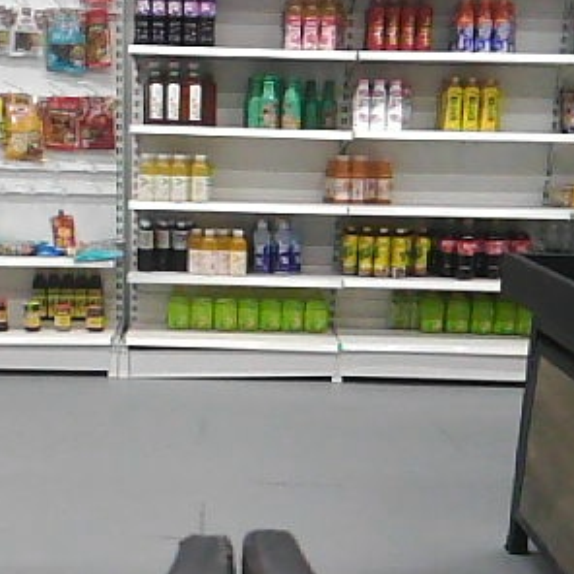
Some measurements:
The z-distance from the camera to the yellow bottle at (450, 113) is 381 centimetres.
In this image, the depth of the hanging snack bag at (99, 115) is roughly 400 centimetres.
